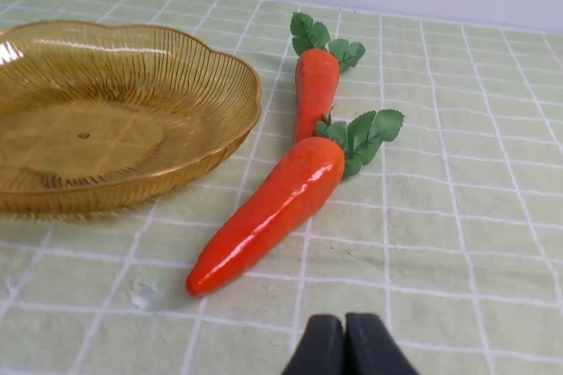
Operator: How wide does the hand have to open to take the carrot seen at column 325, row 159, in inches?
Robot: 1.4 inches.
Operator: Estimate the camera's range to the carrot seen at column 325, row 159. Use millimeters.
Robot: 384 millimeters.
